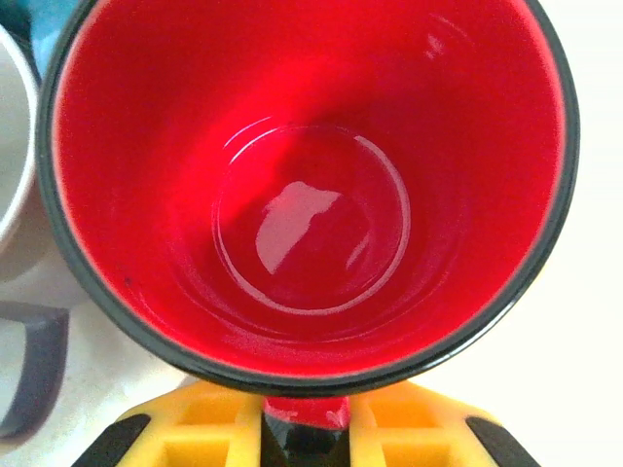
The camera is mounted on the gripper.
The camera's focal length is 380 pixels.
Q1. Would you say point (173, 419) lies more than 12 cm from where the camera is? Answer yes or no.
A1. no

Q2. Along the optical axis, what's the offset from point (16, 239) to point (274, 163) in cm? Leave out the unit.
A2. 5.3

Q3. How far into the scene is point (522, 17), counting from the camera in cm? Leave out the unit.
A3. 6.6

